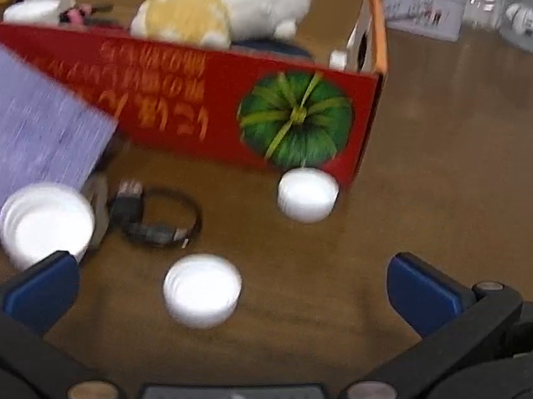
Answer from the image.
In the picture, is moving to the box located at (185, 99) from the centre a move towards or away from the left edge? towards
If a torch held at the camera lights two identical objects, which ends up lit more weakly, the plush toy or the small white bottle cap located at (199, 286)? the plush toy
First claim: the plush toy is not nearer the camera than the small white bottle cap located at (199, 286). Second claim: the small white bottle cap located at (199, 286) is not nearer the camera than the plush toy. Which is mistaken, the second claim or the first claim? the second claim
